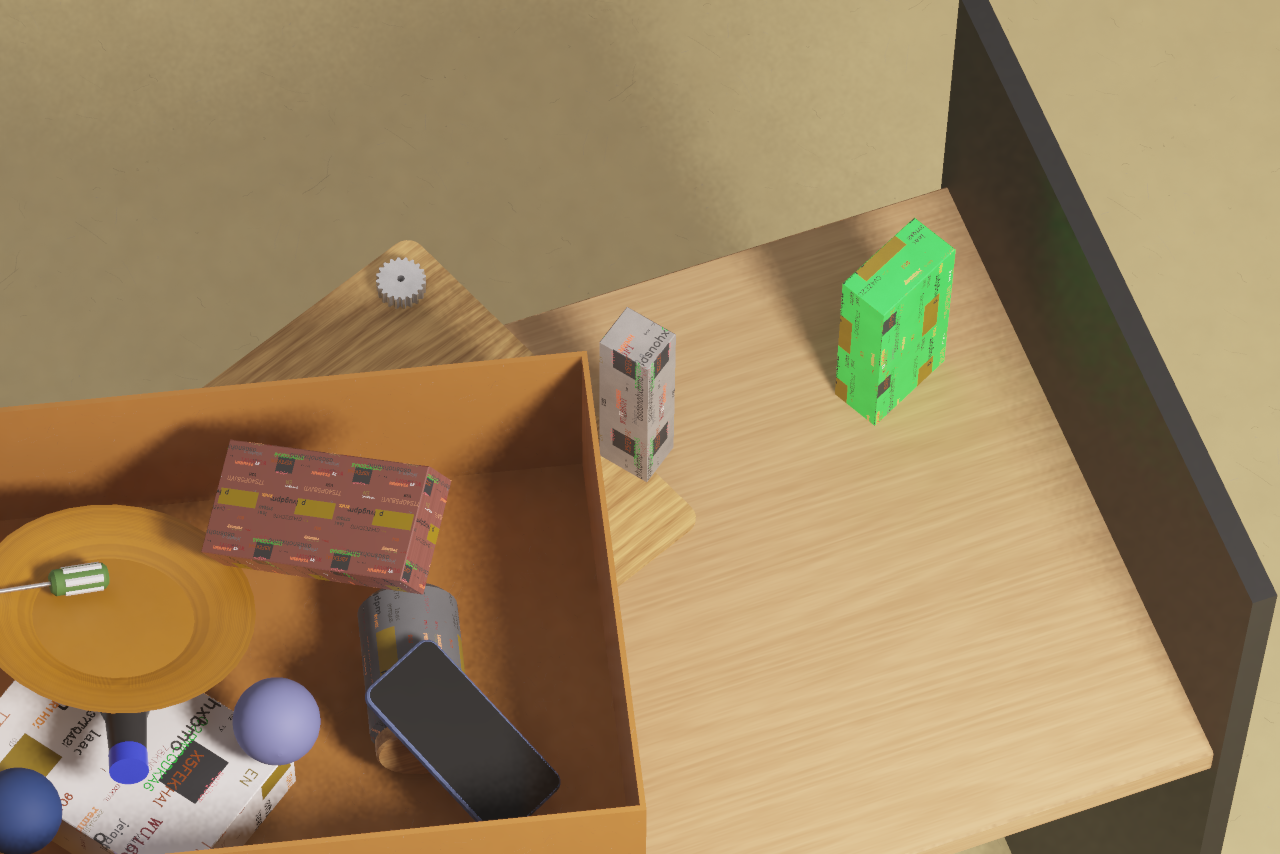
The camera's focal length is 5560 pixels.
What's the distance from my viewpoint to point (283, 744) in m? 4.21 m.
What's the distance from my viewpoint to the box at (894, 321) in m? 4.36 m.
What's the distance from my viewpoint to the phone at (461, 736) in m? 4.25 m.
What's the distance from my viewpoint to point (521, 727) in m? 4.34 m.
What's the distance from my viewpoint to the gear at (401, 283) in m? 4.53 m.
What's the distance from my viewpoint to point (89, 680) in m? 4.20 m.
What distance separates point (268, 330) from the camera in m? 5.40 m.
